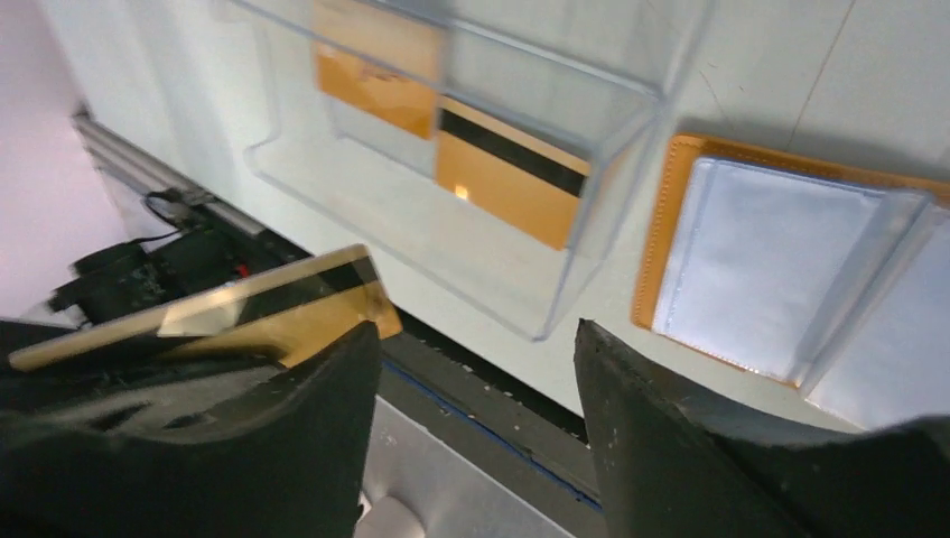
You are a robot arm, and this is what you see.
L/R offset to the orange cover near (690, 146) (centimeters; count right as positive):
+8.4
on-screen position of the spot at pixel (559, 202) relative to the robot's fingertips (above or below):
above
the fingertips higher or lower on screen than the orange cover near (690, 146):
lower
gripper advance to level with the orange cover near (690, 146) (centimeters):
7.6
